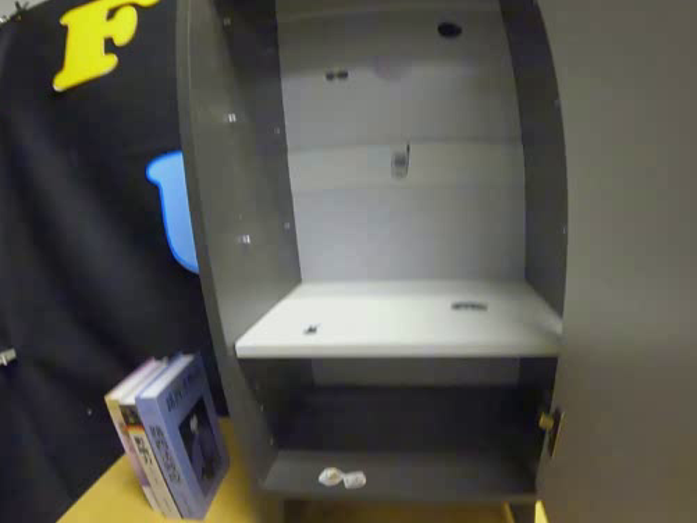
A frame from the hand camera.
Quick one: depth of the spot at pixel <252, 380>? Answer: The spot at pixel <252, 380> sits about 0.502 m away.
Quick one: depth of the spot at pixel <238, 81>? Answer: The spot at pixel <238, 81> sits about 0.523 m away.
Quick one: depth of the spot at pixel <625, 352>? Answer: The spot at pixel <625, 352> sits about 0.266 m away.
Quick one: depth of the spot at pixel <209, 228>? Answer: The spot at pixel <209, 228> sits about 0.451 m away.
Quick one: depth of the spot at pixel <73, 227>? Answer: The spot at pixel <73, 227> sits about 0.862 m away.
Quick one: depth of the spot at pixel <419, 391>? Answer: The spot at pixel <419, 391> sits about 0.704 m away.
